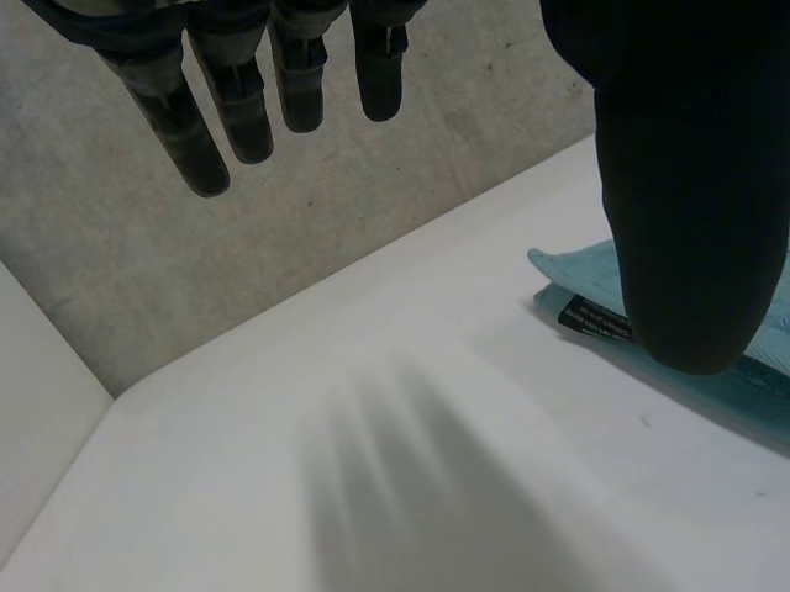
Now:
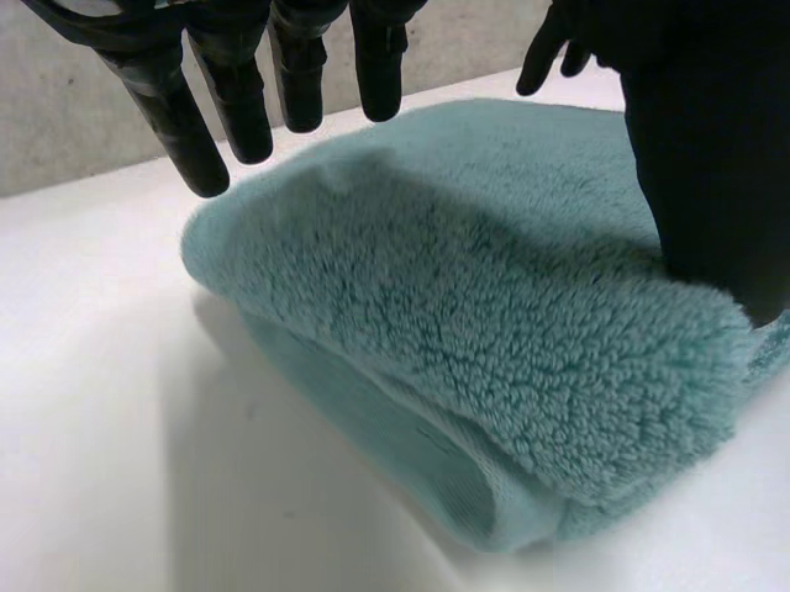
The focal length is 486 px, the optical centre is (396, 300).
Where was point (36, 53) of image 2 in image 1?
[287, 190]
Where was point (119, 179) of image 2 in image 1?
[354, 272]
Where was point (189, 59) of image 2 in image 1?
[392, 163]
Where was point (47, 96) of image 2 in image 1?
[296, 220]
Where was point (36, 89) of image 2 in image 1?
[288, 216]
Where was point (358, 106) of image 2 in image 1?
[536, 163]
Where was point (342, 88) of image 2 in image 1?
[519, 151]
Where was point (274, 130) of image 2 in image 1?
[467, 202]
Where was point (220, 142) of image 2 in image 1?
[424, 224]
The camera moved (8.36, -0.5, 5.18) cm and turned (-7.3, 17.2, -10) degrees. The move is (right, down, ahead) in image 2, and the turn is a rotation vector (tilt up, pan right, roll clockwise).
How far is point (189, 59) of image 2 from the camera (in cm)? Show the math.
Same point in image 1: (392, 163)
Lens distortion: small
Without the rotation = (392, 163) rotated by (7.3, -17.2, 10) degrees = (271, 74)
Parallax in x = 271 - 189 = 82 px
Pixels from centre = 271 - 396 = -125 px
Depth = (focal length · move right - pixels from centre · move ahead) / parallax = (486 · 8.36 - (-125) · 5.18) / 82 = (4062.96 - (-647.5)) / 82 = 4710.46 / 82 = 57.4 cm
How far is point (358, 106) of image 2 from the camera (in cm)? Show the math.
Same point in image 1: (536, 163)
Lens distortion: small
Without the rotation = (536, 163) rotated by (7.3, -17.2, 10) degrees = (416, 116)
Parallax in x = 416 - 358 = 58 px
Pixels from centre = 416 - 396 = 20 px
Depth = (focal length · move right - pixels from centre · move ahead) / parallax = (486 · 8.36 - 20 · 5.18) / 58 = (4062.96 - 103.6) / 58 = 3959.36 / 58 = 68.3 cm
